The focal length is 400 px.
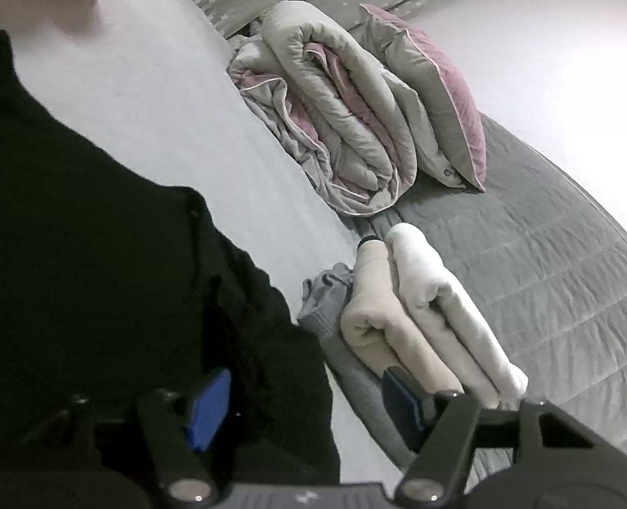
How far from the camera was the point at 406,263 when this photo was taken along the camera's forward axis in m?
0.346

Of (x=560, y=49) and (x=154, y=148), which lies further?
(x=560, y=49)

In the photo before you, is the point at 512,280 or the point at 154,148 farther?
the point at 512,280

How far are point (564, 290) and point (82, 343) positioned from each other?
91.7 cm

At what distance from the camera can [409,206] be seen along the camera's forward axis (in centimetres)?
105.3

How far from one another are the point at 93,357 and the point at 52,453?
0.175 ft

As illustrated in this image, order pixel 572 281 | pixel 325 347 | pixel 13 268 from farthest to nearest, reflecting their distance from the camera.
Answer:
pixel 572 281
pixel 325 347
pixel 13 268

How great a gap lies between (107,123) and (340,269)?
0.274m

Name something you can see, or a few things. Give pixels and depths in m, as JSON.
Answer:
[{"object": "rolled grey-and-pink quilted duvet", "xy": [340, 118], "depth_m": 0.808}, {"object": "pale flat bed sheet", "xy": [183, 128], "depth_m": 0.316}, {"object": "black fabric garment", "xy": [44, 278], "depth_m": 0.104}, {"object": "grey-and-mauve pillow", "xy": [438, 96], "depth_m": 0.829}, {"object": "grey quilted bedspread", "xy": [576, 287], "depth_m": 0.760}]

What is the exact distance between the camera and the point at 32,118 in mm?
131

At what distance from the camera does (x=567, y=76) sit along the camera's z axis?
1291 millimetres

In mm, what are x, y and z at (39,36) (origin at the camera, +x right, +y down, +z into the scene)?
(-159, -132, 168)

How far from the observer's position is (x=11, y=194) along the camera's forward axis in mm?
104

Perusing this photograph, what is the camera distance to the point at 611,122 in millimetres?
1072

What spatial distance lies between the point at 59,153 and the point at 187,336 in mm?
97

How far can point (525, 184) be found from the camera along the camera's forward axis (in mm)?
996

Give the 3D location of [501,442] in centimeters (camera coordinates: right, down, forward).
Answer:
(4.9, 4.8, 8.6)

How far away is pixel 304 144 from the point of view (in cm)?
81.6
